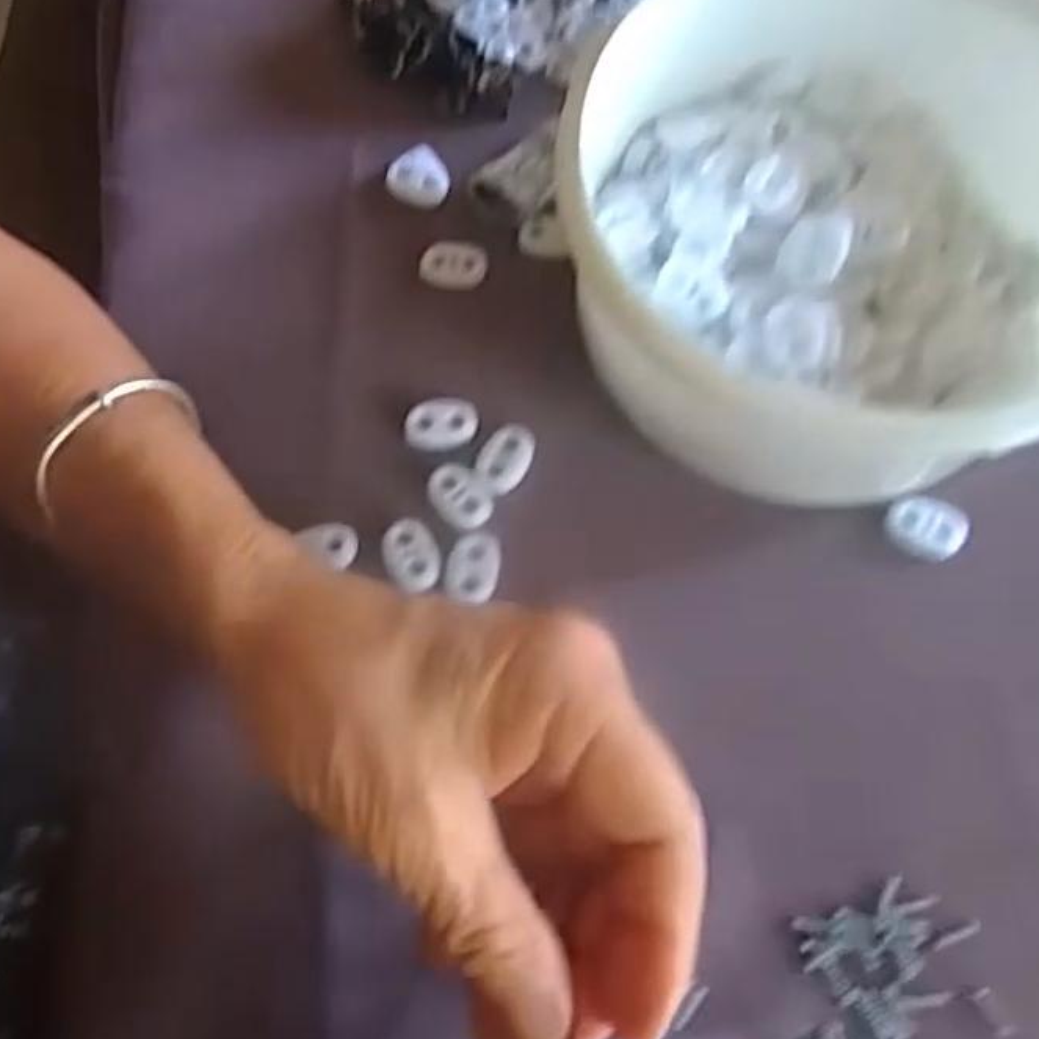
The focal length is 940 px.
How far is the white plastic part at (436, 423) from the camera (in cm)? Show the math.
Edge pixels: (403, 426), (479, 426)
Real size ≈ 2.4 cm
Apparent size = 479 − 403 = 76 px
Distance = focal length × real size ÷ apparent size = 940 × 2.4 ÷ 76 = 29.7 cm
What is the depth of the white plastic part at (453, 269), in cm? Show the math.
Edge pixels: (418, 265), (488, 265)
Real size ≈ 2.4 cm
Apparent size = 488 − 418 = 70 px
Distance = focal length × real size ÷ apparent size = 940 × 2.4 ÷ 70 = 32.2 cm
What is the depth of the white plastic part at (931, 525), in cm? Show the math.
Edge pixels: (882, 529), (970, 529)
Real size ≈ 2.7 cm
Apparent size = 970 − 882 = 88 px
Distance = focal length × real size ÷ apparent size = 940 × 2.7 ÷ 88 = 28.8 cm
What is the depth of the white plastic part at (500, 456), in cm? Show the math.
Edge pixels: (482, 482), (531, 432)
Real size ≈ 2.2 cm
Apparent size = √((531 − 482)² + (482 − 432)²) = 70 px
Distance = focal length × real size ÷ apparent size = 940 × 2.2 ÷ 70 = 29.5 cm
